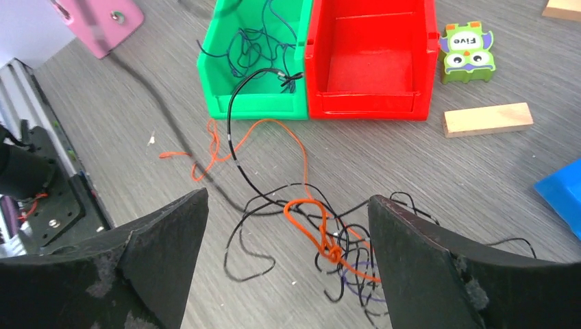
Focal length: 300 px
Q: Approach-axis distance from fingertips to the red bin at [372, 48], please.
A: 26.6 centimeters
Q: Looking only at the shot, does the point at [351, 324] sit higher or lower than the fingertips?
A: lower
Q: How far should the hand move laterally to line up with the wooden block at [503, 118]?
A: right: 20.9 centimeters
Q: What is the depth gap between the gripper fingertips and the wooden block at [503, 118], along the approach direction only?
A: 13.6 centimeters
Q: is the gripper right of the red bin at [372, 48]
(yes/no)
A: no
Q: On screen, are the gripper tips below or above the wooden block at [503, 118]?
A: below
